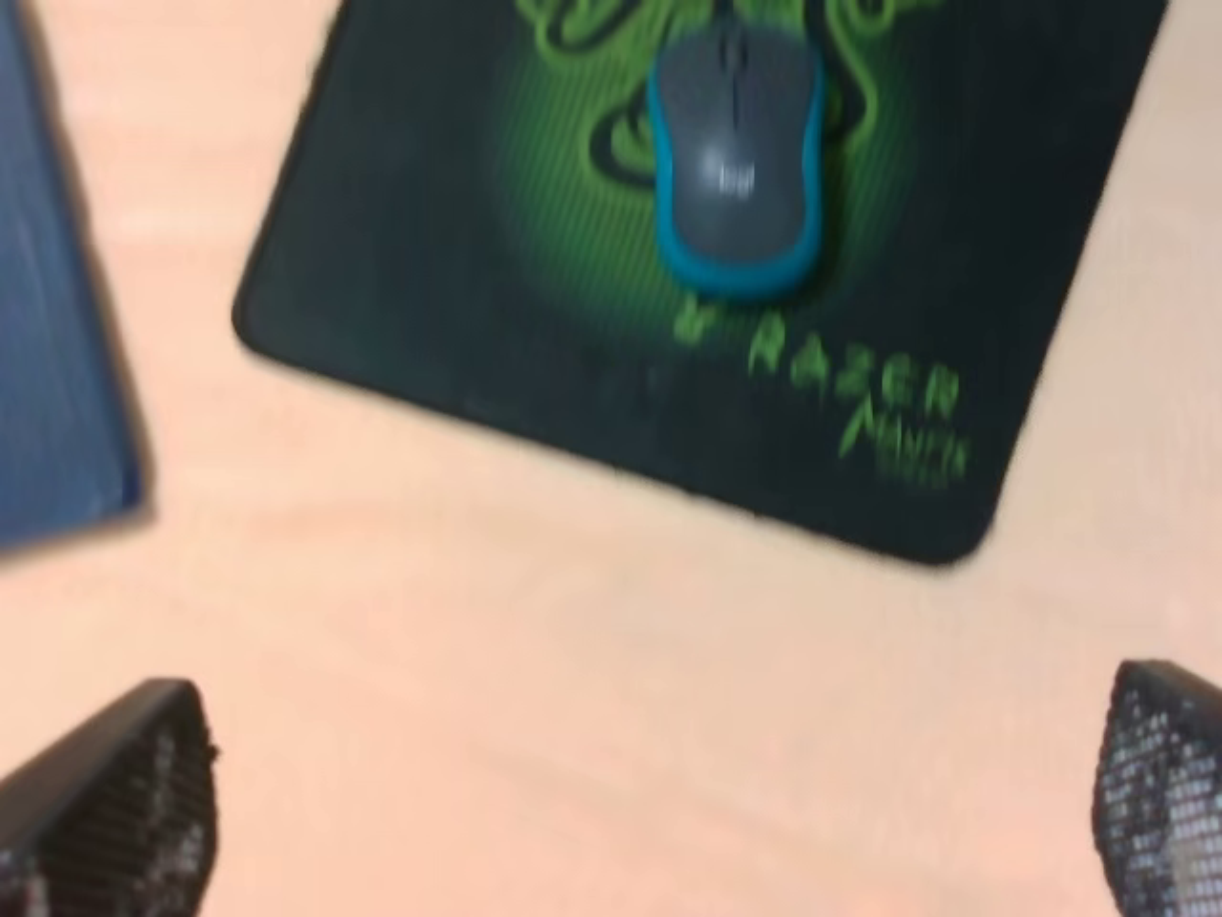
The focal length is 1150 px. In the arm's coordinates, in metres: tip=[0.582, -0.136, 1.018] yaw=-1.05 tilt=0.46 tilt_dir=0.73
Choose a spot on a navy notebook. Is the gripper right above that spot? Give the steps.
Navy notebook: pixel (69, 469)
Going straight down, the gripper lands at: (705, 603)
Error right in the picture ~ -0.230 m
Error up in the picture ~ 0.050 m
Picture right, in the arm's axes = (cos(yaw), sin(yaw)) = (cos(-1.05), sin(-1.05)) = (0.498, -0.867)
Picture up, in the arm's axes = (-sin(yaw), cos(yaw)) = (0.867, 0.498)
Move = error right * picture right + error up * picture up = -0.230 * (0.498, -0.867) + 0.050 * (0.867, 0.498) = (-0.071, 0.224) m
Target = tip + move = (0.582, -0.136) + (-0.071, 0.224) = (0.511, 0.088) m
Length of the move = sqrt((-0.071)**2 + 0.224**2) = 0.235 m
Lined up (within 0.02 m)? 0.235 >= 0.02, so no
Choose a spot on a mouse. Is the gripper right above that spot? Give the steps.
Mouse: pixel (736, 90)
Going straight down, the gripper lands at: (705, 603)
Error right in the picture ~ 0.013 m
Error up in the picture ~ 0.168 m
Picture right, in the arm's axes = (cos(yaw), sin(yaw)) = (cos(-1.05), sin(-1.05)) = (0.498, -0.867)
Picture up, in the arm's axes = (-sin(yaw), cos(yaw)) = (0.867, 0.498)
Move = error right * picture right + error up * picture up = 0.013 * (0.498, -0.867) + 0.168 * (0.867, 0.498) = (0.152, 0.072) m
Target = tip + move = (0.582, -0.136) + (0.152, 0.072) = (0.734, -0.064) m
Length of the move = sqrt(0.152**2 + 0.072**2) = 0.168 m
Lined up (within 0.02 m)? 0.168 >= 0.02, so no
